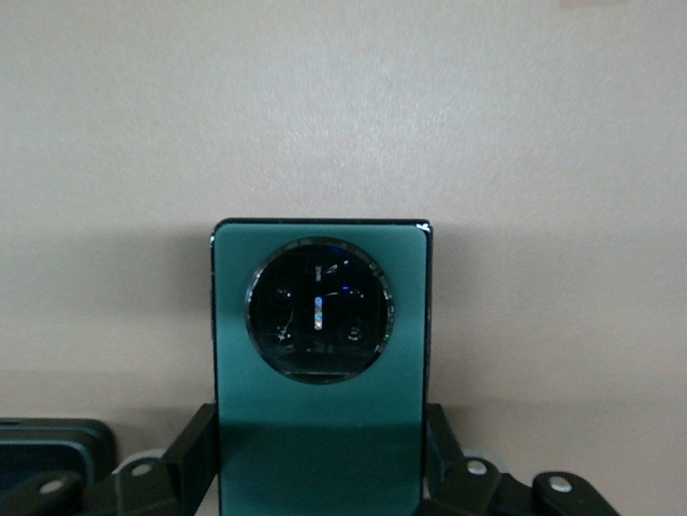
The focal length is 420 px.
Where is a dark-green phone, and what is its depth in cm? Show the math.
Position in the image: (320, 355)
Endpoints: (216, 367), (427, 367)
Size in pixels = 427 - 216 = 211 px
Actual size: about 6.9 cm
Depth = focal length * actual size / size in pixels = 420 * 6.9 / 211 = 13.7 cm
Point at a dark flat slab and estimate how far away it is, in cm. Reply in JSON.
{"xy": [48, 446], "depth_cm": 14.3}
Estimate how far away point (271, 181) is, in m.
0.145
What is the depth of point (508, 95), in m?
0.142
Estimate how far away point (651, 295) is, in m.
0.155
